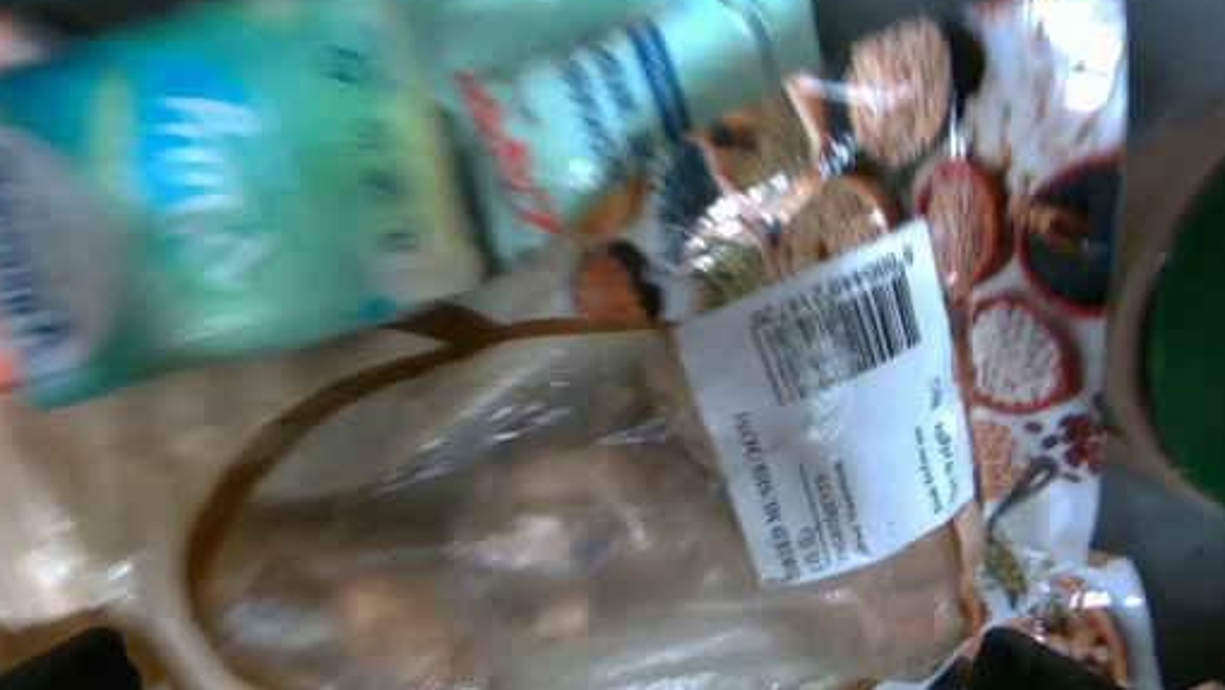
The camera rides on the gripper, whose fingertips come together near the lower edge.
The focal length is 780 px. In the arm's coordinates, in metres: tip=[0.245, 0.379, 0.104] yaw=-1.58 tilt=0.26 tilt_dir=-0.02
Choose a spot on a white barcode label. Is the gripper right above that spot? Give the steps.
White barcode label: at (837, 397)
Going straight down, the gripper lands at: (509, 552)
Offset right in the image ≈ 0.049 m
Offset up in the image ≈ 0.029 m
Image right, in the arm's axes = (cos(yaw), sin(yaw)) = (cos(-1.58), sin(-1.58)) = (-0.009, -1.000)
Image up, in the arm's axes = (-sin(yaw), cos(yaw)) = (1.000, -0.009)
Move = offset right * image right + offset up * image up = 0.049 * (-0.009, -1.000) + 0.029 * (1.000, -0.009) = (0.029, -0.049) m
Goal = tip + move = (0.245, 0.379) + (0.029, -0.049) = (0.274, 0.330) m
Length of the move = sqrt(0.029^2 + (-0.049)^2) = 0.057 m
Lined up (within 0.02 m)? 0.057 >= 0.02, so no
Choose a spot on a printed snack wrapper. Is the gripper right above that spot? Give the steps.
Printed snack wrapper: at (1029, 253)
Going straight down, the gripper lands at: (509, 552)
Offset right in the image ≈ 0.076 m
Offset up in the image ≈ 0.052 m
Image right, in the arm's axes = (cos(yaw), sin(yaw)) = (cos(-1.58), sin(-1.58)) = (-0.009, -1.000)
Image up, in the arm's axes = (-sin(yaw), cos(yaw)) = (1.000, -0.009)
Move = offset right * image right + offset up * image up = 0.076 * (-0.009, -1.000) + 0.052 * (1.000, -0.009) = (0.051, -0.076) m
Goal = tip + move = (0.245, 0.379) + (0.051, -0.076) = (0.296, 0.303) m
Length of the move = sqrt(0.051^2 + (-0.076)^2) = 0.092 m
Lined up (within 0.02 m)? 0.092 >= 0.02, so no
